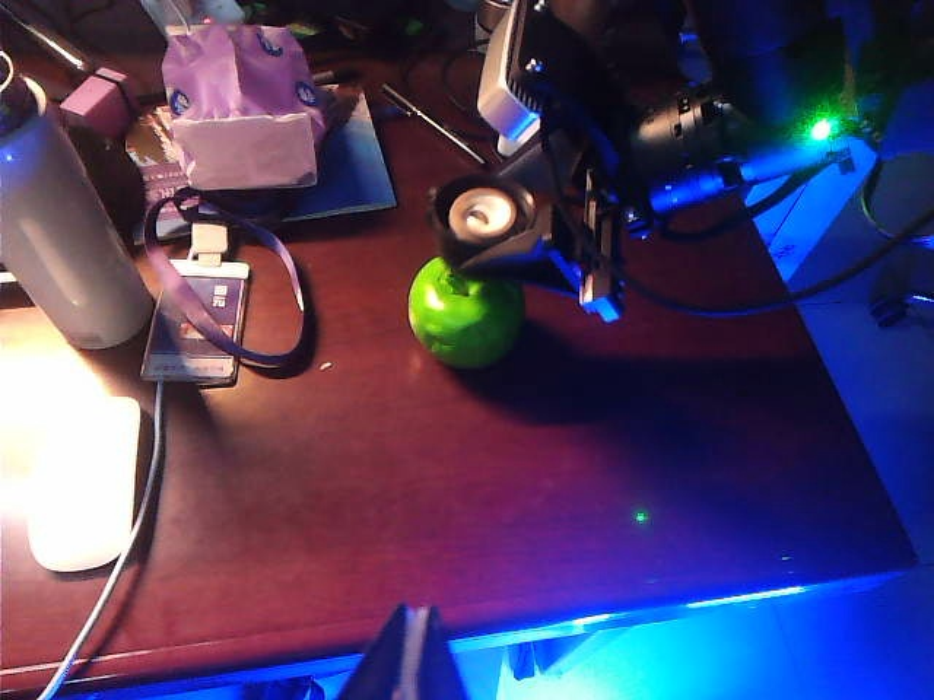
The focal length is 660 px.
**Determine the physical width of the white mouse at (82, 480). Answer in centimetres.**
6.9 cm.

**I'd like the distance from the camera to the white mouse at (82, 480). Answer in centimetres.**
40.7 cm.

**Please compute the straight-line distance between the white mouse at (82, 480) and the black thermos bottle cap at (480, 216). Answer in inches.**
11.5 in.

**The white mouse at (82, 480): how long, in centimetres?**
11.2 cm.

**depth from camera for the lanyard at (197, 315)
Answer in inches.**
19.0 in.

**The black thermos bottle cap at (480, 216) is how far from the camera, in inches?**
15.8 in.

